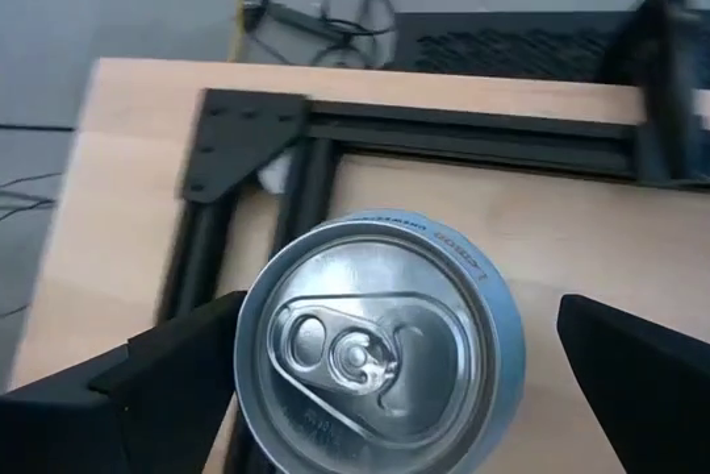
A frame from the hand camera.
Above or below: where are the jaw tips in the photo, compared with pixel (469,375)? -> Above.
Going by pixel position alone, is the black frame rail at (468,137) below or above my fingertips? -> Above.
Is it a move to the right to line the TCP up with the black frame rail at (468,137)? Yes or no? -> Yes.
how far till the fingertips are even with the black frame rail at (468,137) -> About 104 millimeters.
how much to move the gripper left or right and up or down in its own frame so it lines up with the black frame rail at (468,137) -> Right by 36 millimeters / up by 33 millimeters.
